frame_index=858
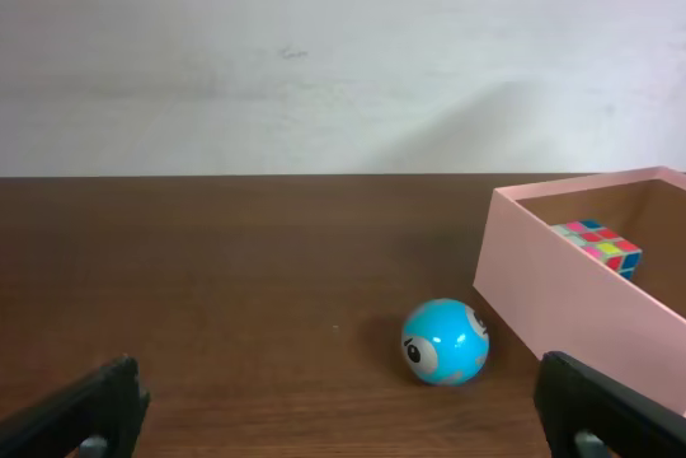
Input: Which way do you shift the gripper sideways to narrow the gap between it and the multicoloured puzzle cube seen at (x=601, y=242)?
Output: right
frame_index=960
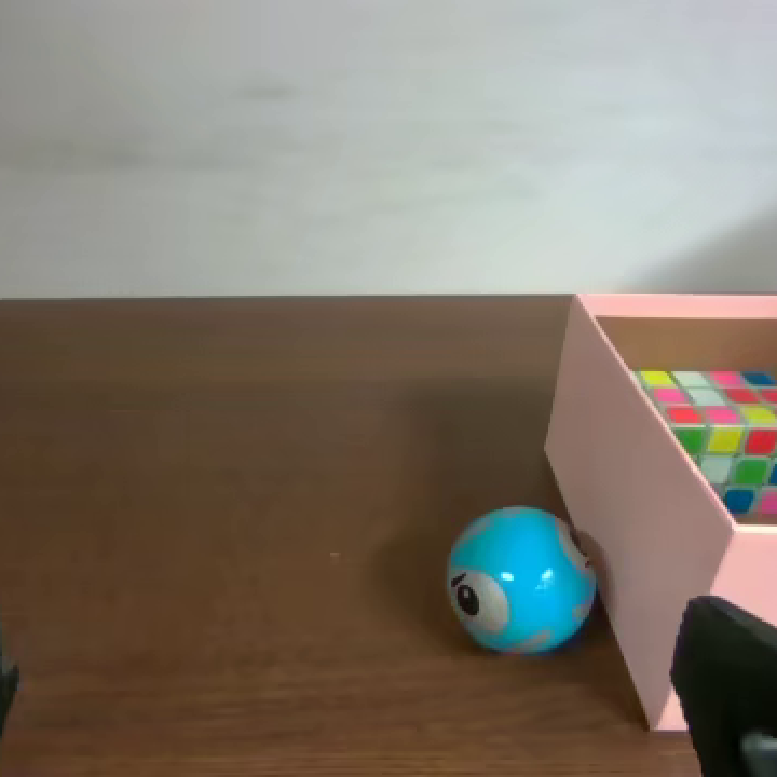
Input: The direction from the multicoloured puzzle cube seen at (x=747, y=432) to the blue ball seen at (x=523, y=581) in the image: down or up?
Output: down
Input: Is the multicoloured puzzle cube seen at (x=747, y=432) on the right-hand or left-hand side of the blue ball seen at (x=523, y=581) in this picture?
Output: right
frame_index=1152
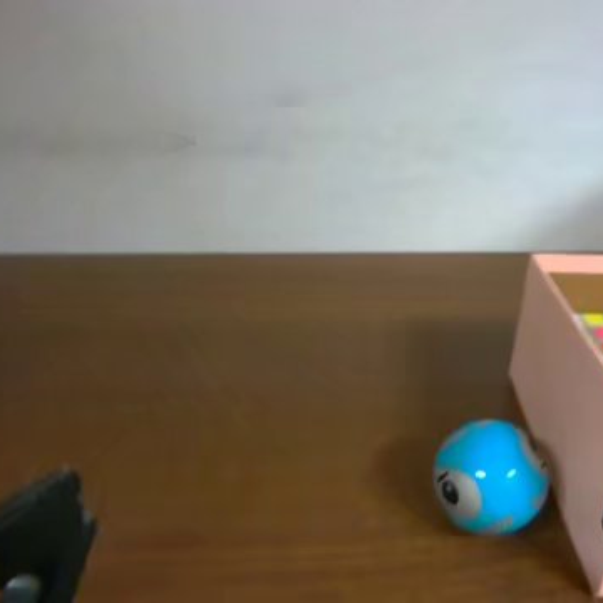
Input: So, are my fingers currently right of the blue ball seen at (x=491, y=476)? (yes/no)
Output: No.
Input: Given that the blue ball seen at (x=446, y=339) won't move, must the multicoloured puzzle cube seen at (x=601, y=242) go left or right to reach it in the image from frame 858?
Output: left
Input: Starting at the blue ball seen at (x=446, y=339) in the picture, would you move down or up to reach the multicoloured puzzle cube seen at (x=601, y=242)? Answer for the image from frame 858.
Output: up
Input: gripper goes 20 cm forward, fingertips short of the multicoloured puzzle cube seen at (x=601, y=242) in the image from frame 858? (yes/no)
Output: Yes.
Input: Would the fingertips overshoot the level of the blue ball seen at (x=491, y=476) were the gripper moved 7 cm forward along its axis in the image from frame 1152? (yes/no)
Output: No.
